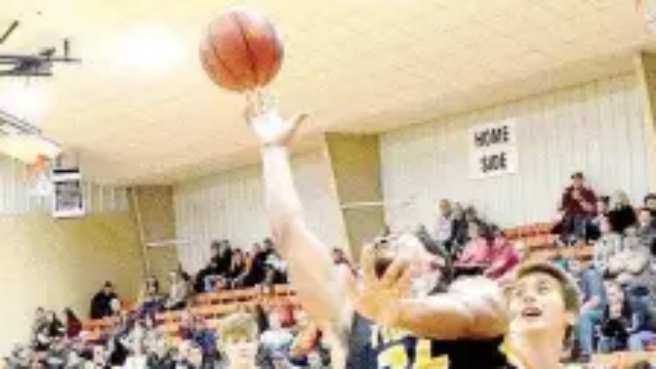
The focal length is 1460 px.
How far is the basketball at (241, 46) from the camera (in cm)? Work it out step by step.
Edges: (199, 53), (284, 53)
True span ≈ 20.6 cm
Span in pixels = 284 − 199 = 85 px
Distance from the camera = focal length × true span / span in pixels = 1460 × 20.6 / 85 = 353.8 cm
